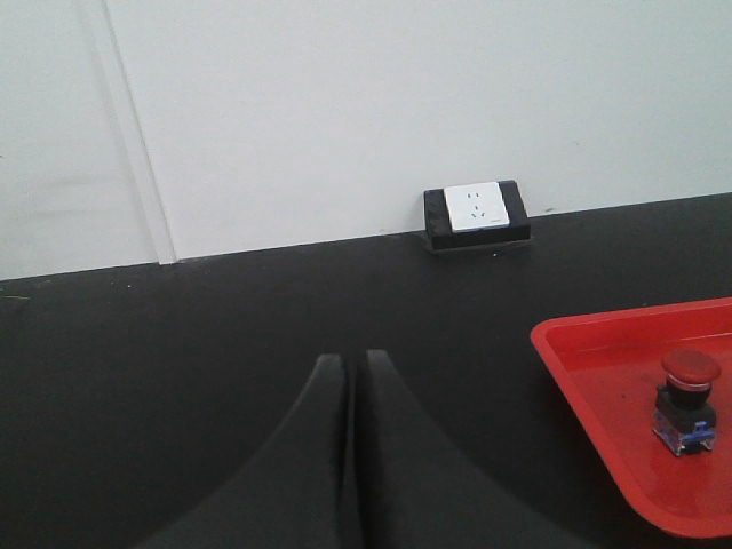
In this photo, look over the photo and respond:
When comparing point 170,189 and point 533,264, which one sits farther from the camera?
point 170,189

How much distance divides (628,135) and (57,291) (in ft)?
3.01

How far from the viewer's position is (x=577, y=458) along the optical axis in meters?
0.45

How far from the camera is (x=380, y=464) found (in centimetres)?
8.5

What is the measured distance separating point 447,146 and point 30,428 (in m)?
0.66

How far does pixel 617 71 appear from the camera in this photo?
0.84m

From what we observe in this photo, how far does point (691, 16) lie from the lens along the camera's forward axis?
81.3cm

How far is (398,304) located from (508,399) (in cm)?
22.3

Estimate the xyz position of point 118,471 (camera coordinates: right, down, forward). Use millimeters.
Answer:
(-208, 197, 503)

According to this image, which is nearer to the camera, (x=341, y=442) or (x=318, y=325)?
(x=341, y=442)

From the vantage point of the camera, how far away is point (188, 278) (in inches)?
34.23

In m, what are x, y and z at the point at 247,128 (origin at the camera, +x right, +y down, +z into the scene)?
(-0.162, -0.183, 0.866)

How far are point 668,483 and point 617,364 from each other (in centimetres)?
14.9

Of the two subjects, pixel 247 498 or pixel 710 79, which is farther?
pixel 710 79

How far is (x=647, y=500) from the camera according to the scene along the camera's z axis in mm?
366

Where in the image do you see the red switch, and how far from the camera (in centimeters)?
(689, 402), 41.8 centimeters

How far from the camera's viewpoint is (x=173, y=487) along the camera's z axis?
0.48 meters

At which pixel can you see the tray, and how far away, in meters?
[572,349], 0.568 meters

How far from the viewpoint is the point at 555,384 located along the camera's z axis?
0.53 metres
